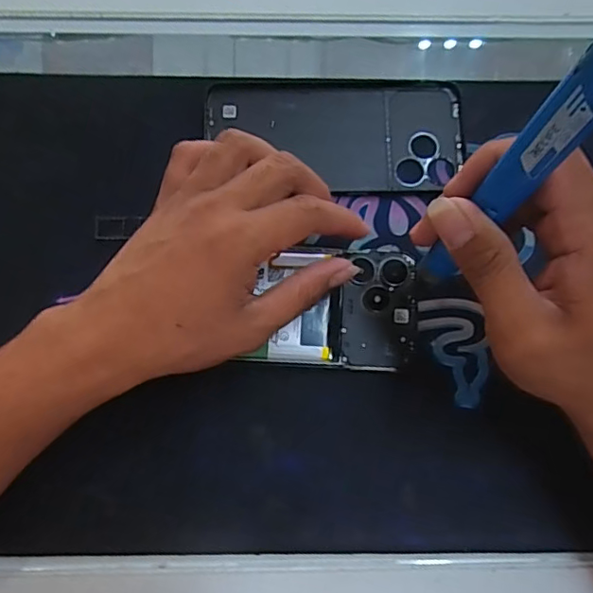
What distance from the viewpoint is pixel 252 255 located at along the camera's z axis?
26.2 centimetres

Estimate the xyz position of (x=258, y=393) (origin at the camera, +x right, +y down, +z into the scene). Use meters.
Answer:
(-0.022, 0.057, 0.318)

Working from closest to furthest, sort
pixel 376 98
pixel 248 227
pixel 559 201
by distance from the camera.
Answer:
1. pixel 559 201
2. pixel 248 227
3. pixel 376 98

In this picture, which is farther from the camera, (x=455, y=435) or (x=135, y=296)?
(x=455, y=435)

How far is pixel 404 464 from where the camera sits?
0.32m

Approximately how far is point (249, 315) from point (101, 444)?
4.63 inches

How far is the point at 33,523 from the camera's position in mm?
296

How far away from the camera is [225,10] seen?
38.0 cm

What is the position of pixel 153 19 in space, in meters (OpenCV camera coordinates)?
(-0.098, -0.190, 0.380)

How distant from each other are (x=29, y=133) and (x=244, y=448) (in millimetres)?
242

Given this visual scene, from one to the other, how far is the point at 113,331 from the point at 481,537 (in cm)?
23.3

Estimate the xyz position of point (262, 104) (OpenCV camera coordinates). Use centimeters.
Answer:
(-2.2, -12.5, 35.8)

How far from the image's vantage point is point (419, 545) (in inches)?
12.21

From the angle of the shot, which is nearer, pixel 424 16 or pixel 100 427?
pixel 100 427

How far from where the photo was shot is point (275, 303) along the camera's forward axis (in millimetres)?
278

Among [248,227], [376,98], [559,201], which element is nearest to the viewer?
[559,201]

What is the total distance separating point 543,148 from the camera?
194 mm

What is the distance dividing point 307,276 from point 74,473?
170 mm

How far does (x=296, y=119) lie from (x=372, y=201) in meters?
0.07

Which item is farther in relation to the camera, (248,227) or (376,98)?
(376,98)

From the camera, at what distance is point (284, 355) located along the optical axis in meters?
0.32

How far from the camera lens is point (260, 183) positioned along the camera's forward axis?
27.4cm

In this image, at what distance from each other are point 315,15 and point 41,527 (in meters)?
0.37
